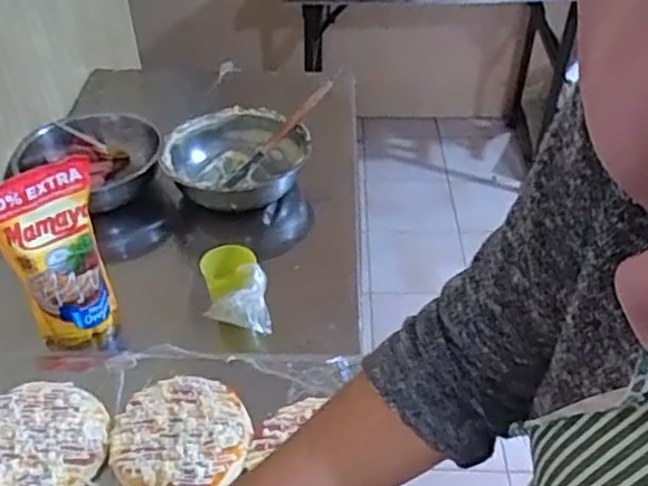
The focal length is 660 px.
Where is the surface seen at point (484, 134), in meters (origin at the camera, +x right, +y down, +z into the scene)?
(0.641, -0.425, 2.760)

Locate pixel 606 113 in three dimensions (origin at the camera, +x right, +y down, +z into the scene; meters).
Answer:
(0.101, -0.045, 0.248)

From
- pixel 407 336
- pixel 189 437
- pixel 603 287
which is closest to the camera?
pixel 603 287

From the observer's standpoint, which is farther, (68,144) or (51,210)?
(68,144)

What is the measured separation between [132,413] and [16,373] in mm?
190

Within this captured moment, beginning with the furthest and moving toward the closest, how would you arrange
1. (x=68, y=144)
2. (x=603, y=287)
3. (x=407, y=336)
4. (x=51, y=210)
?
1. (x=68, y=144)
2. (x=51, y=210)
3. (x=407, y=336)
4. (x=603, y=287)

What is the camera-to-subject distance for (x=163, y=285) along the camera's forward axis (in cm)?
110.6

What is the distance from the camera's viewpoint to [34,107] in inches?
52.14

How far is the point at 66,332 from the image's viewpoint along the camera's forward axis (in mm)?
903

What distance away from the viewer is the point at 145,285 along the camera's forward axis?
109.1cm

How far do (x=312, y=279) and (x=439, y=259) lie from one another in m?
0.72

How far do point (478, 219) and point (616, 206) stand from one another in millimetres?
2051

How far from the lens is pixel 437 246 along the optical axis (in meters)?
2.18

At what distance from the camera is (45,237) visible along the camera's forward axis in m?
0.82

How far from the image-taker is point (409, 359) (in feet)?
1.35

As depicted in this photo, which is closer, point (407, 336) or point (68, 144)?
point (407, 336)

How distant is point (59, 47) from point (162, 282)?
0.58 metres

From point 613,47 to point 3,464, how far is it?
663 mm

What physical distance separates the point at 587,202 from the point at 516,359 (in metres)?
0.11

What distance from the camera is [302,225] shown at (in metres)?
1.18

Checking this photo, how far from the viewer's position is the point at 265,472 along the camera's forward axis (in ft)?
1.44

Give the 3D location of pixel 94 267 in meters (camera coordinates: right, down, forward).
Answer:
(-0.313, 0.036, 0.877)

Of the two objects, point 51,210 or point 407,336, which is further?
point 51,210
